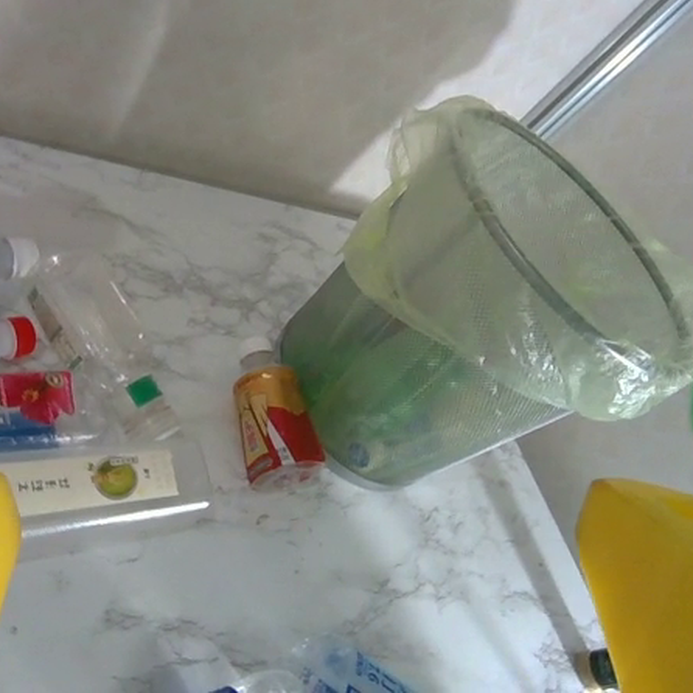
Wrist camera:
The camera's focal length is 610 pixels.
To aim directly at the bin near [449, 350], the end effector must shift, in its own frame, down.
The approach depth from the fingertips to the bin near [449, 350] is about 11.9 inches.
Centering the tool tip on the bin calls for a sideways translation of 4.2 inches to the right.
